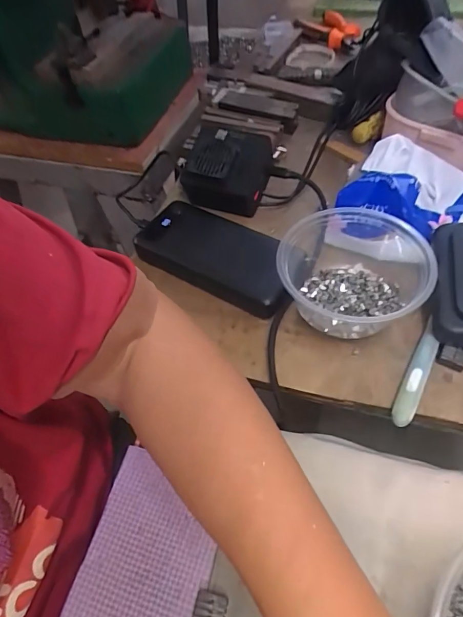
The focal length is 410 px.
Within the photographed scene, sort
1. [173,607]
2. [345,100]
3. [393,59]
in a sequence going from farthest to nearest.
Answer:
1. [345,100]
2. [393,59]
3. [173,607]

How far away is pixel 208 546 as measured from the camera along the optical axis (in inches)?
10.94

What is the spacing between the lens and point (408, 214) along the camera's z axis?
35.3 centimetres

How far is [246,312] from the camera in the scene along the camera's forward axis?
357 mm

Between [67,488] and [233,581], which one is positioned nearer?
[233,581]

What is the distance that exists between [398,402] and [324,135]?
33.1 centimetres

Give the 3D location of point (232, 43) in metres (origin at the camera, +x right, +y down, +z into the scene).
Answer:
(0.004, -1.308, 2.007)

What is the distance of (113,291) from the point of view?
0.695 feet

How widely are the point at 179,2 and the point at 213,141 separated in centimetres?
134.8

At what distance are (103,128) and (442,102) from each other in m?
0.41

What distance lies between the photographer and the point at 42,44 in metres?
0.49

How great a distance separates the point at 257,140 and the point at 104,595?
0.39 metres

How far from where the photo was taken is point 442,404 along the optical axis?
0.30 meters

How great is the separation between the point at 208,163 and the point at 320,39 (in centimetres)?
38.9

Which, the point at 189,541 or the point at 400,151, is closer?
the point at 189,541

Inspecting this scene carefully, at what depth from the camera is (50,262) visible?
0.20 meters

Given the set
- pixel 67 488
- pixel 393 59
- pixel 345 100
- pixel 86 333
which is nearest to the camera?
pixel 86 333

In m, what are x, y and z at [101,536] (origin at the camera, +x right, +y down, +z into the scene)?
(-0.091, 0.160, 0.286)

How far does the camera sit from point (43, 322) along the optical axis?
185 millimetres

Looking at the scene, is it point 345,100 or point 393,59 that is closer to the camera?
point 393,59

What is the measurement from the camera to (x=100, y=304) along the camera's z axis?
201mm

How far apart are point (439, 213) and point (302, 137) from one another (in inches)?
8.29

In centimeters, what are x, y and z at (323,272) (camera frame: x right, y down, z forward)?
(8.3, -3.2, 36.8)
